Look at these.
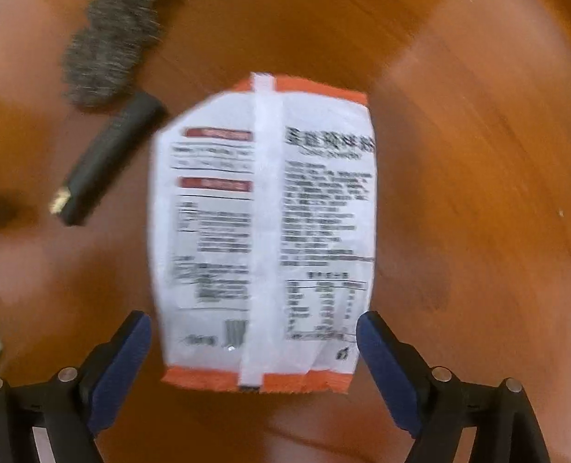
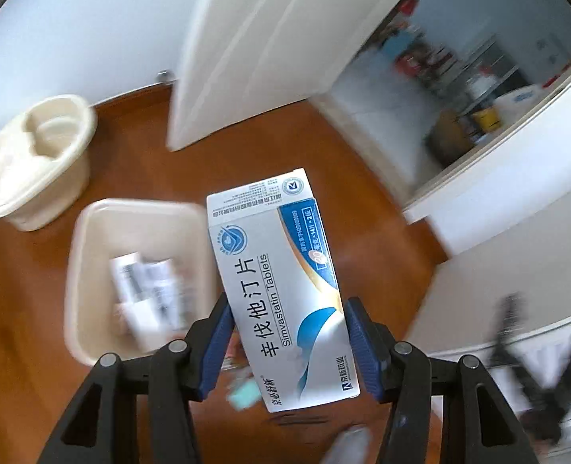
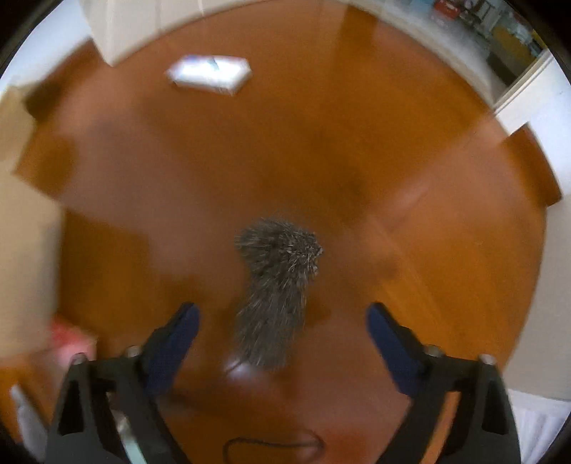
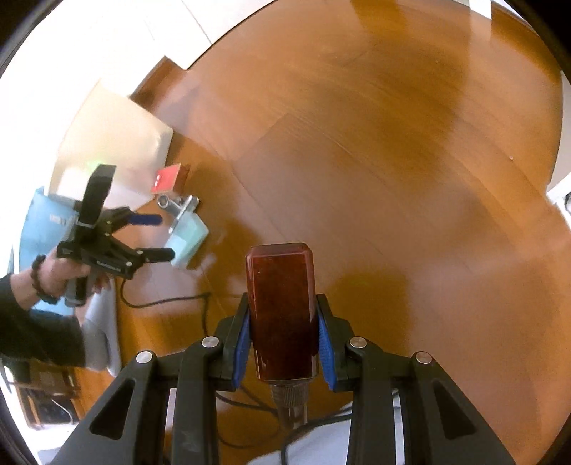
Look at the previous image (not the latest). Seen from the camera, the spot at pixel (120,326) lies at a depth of 6.7in.
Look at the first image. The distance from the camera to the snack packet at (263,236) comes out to 4.4in.
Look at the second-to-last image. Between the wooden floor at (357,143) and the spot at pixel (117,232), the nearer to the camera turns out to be the spot at pixel (117,232).
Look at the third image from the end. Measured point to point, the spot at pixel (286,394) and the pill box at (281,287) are 2.2in apart.
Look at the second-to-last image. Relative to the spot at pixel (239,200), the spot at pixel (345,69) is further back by 2.0in.
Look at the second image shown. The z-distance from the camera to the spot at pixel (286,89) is 35.0in.
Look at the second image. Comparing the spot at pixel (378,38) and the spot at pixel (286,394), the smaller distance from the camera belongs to the spot at pixel (286,394).
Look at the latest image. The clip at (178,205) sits 13.2in from the camera.
